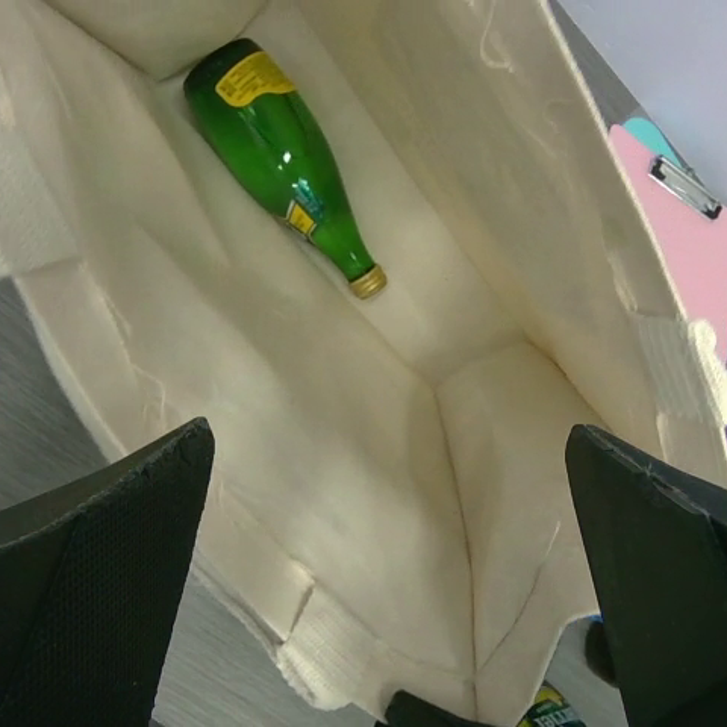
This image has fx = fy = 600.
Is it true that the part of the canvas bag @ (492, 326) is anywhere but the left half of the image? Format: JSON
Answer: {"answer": "yes"}
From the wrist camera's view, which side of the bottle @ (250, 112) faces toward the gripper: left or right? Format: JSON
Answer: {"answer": "right"}
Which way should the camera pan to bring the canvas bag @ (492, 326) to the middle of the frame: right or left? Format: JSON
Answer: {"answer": "right"}
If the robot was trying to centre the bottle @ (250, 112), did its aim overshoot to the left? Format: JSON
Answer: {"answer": "no"}
